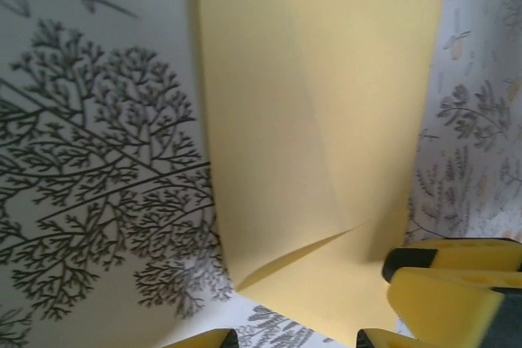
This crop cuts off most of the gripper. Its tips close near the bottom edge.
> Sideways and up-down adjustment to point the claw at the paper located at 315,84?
0.6 cm to the right and 6.1 cm up
